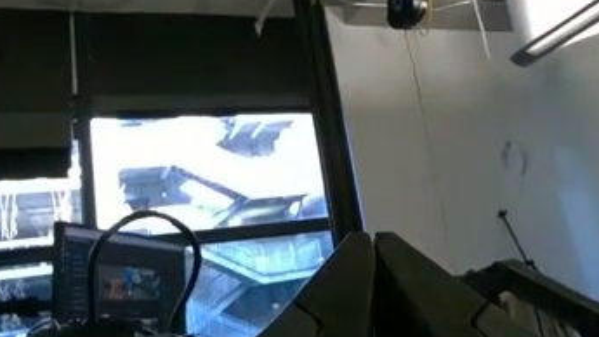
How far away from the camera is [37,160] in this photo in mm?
3344

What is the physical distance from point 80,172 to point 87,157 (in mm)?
105

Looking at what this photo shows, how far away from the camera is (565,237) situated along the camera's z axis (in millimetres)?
3253

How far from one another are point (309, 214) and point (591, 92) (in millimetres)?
1876

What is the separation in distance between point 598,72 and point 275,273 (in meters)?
2.317

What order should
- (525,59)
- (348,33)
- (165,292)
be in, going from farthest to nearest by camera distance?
(348,33) → (525,59) → (165,292)

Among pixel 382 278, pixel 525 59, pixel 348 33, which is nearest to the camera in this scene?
pixel 382 278

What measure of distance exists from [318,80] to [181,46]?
10.060 feet

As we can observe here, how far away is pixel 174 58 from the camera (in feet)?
12.077

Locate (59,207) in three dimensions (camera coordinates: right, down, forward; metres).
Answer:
(-1.414, 0.230, 3.356)

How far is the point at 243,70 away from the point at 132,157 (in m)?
0.915

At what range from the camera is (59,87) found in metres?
3.469

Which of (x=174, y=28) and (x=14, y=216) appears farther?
(x=174, y=28)

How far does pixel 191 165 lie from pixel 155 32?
91.4cm

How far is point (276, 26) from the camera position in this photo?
388.6cm

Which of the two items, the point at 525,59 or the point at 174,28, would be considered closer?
the point at 525,59

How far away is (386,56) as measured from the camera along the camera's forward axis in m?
3.553

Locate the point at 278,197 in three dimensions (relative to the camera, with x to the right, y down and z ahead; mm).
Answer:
(-136, 187, 3708)

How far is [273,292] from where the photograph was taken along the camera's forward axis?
359.9cm

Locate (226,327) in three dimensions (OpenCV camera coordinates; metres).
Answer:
(-0.446, 0.972, 3.473)

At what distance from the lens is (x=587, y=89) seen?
326.6cm

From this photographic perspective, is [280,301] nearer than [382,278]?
No

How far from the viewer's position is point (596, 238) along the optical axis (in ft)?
10.365
